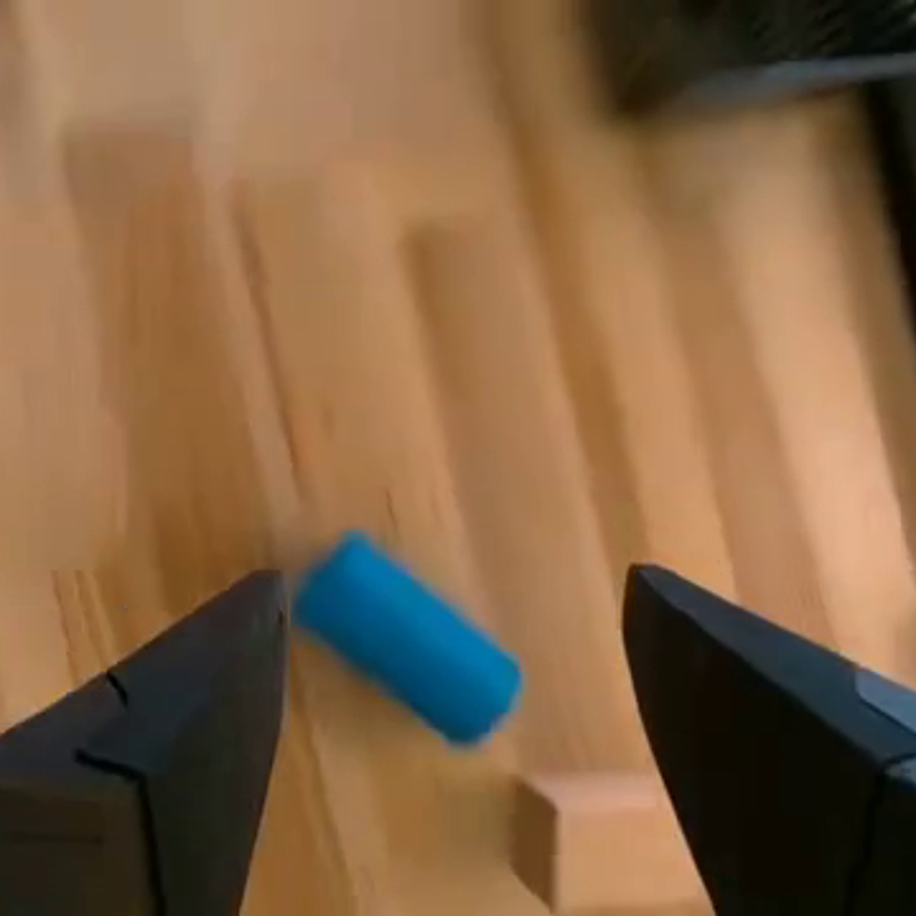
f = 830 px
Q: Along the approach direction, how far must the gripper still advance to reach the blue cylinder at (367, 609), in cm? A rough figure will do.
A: 10
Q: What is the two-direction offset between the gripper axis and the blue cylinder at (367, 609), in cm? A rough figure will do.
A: left: 2, down: 6
